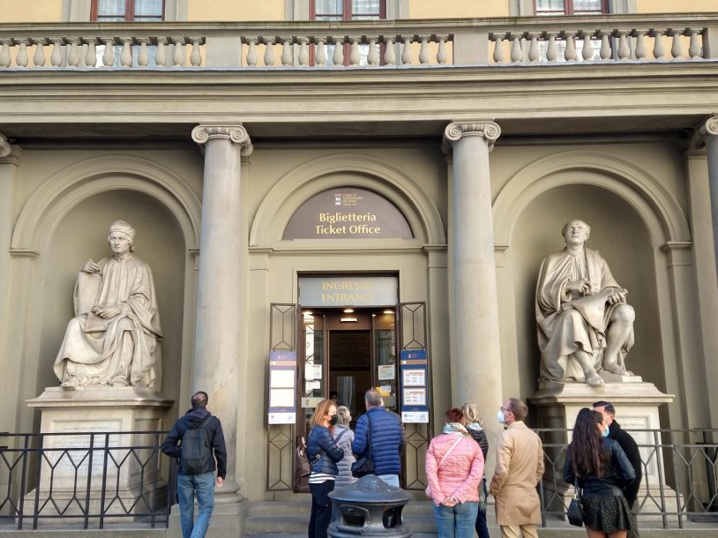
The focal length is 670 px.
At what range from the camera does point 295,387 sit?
988cm

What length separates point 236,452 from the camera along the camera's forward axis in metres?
9.34

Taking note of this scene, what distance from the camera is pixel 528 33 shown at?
9802 mm

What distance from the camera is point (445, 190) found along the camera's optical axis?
1058 cm

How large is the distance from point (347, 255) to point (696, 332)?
5383 mm

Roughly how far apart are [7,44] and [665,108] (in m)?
9.45

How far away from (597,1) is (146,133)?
801cm

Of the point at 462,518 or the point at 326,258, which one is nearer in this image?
the point at 462,518

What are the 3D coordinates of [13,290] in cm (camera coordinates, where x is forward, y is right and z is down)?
(1021, -532, 33)

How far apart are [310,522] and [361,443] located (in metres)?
1.02

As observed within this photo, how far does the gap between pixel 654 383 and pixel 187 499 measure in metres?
7.20

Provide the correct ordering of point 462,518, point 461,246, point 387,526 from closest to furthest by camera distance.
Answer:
point 387,526
point 462,518
point 461,246

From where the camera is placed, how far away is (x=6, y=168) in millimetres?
10413

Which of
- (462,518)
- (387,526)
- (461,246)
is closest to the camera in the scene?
(387,526)

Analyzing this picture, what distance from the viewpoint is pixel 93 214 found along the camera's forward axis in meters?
11.2

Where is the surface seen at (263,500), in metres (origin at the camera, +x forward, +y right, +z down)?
(9.65, -1.40, 3.39)

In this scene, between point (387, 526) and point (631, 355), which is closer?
point (387, 526)

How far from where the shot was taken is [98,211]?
441 inches

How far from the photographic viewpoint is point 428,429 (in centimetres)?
986

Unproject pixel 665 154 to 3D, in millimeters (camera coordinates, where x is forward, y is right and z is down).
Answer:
(10644, 4820, -1792)

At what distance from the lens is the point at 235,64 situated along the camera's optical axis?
9.64 m

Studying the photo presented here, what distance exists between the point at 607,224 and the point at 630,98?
243 cm

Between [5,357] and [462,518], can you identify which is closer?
[462,518]
